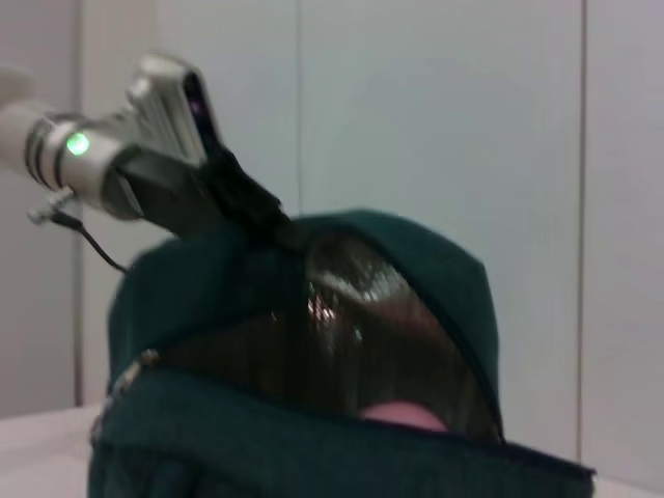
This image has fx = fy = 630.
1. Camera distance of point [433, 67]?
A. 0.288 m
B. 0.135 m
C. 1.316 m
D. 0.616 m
D. 0.616 m
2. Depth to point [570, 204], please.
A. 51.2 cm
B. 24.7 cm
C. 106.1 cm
A. 51.2 cm
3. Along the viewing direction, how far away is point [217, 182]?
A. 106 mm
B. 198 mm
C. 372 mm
C. 372 mm
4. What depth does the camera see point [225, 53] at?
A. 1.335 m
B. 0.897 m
B. 0.897 m
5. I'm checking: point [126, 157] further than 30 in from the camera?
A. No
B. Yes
A. No
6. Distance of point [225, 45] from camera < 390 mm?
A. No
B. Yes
A. No
